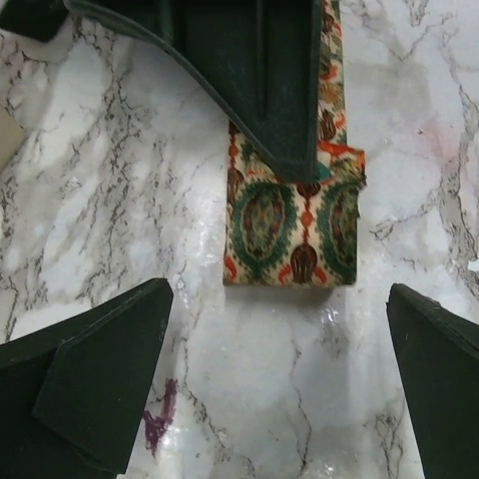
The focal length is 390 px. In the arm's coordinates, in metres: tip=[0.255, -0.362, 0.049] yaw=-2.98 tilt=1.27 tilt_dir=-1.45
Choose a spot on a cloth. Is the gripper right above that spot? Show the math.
Cloth: pixel (292, 232)
Where the gripper would land: (269, 312)
Offset right in the picture: about 0.007 m
Offset up in the picture: about 0.022 m
Picture right, in the arm's axes = (cos(yaw), sin(yaw)) = (cos(-2.98), sin(-2.98)) = (-0.987, -0.161)
Picture up, in the arm's axes = (-sin(yaw), cos(yaw)) = (0.161, -0.987)
Move = offset right * picture right + offset up * picture up = 0.007 * (-0.987, -0.161) + 0.022 * (0.161, -0.987) = (-0.003, -0.023) m
Target = tip + move = (0.255, -0.362) + (-0.003, -0.023) = (0.252, -0.385) m
Length of the move = sqrt((-0.003)^2 + (-0.023)^2) = 0.023 m
Lined up (within 0.02 m)? 0.023 >= 0.02, so no
